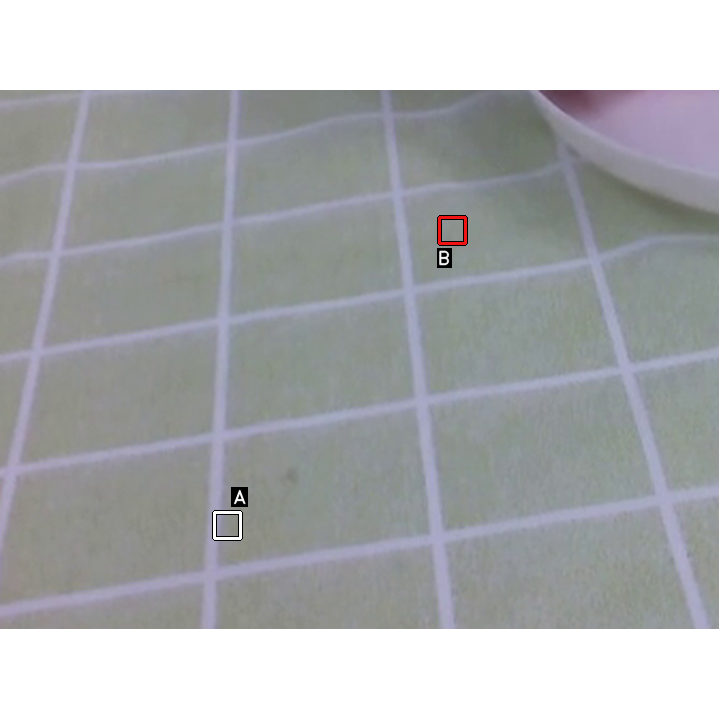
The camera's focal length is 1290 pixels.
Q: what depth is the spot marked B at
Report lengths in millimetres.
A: about 350 millimeters
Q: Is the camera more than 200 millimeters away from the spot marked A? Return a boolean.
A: true
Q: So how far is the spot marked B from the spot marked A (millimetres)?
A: about 107 millimeters
